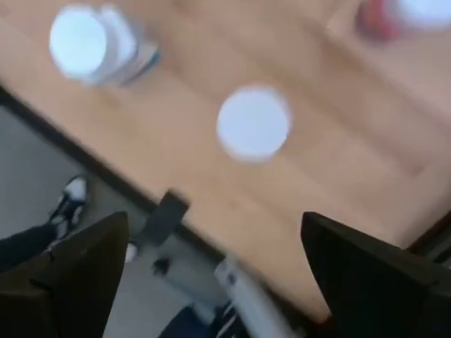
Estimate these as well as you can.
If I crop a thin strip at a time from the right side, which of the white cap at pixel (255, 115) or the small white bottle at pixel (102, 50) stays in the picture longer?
the small white bottle
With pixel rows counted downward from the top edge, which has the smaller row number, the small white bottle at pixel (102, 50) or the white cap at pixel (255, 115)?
the small white bottle
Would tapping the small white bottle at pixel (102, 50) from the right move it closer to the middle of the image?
no
